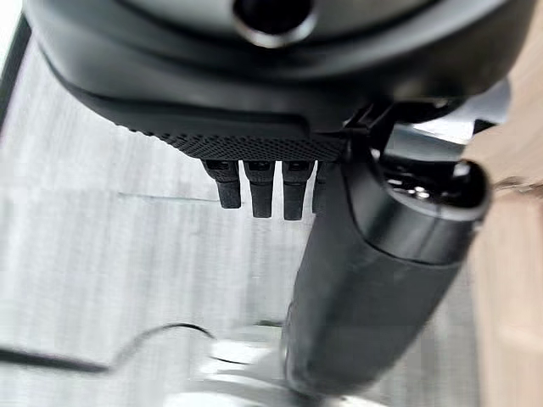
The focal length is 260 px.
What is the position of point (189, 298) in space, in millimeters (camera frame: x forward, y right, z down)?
(535, -195, 178)

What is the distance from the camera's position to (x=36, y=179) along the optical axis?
59.4 cm

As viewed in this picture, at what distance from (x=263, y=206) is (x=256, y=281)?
38.9 centimetres

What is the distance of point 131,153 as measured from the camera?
23.94 inches

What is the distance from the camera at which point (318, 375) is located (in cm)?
8.9

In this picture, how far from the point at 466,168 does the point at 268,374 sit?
0.184m

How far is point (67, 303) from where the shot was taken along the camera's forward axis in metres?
0.541

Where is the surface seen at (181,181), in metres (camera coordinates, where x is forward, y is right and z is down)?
(0.595, -0.236, -0.074)

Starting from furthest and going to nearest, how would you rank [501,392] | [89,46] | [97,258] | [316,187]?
[97,258]
[501,392]
[316,187]
[89,46]

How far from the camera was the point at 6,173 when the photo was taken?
1.956ft

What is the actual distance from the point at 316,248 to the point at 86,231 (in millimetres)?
667

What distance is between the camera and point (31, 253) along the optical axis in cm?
56.1

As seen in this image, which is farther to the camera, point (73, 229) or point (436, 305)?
point (73, 229)

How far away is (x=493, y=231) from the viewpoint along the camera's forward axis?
49.7 cm

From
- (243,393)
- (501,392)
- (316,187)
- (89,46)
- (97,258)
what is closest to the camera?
(89,46)

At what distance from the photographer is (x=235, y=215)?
57.2cm

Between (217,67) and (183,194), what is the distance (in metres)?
0.582

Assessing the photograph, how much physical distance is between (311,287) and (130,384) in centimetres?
61.4

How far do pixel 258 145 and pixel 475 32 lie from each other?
55mm

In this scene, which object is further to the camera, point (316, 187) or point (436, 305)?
point (316, 187)

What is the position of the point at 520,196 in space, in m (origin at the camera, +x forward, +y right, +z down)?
(0.475, 0.444, -0.031)

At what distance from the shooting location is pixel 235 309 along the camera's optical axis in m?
0.527

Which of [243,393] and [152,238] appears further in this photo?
[152,238]
